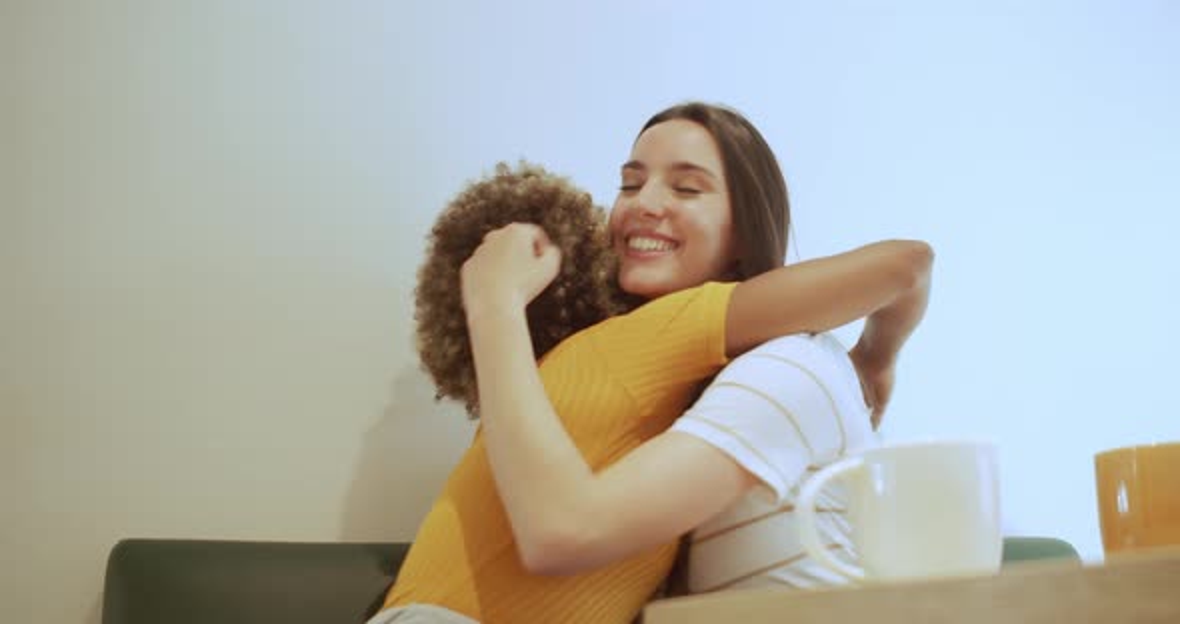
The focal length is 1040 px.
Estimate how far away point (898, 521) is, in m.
0.58
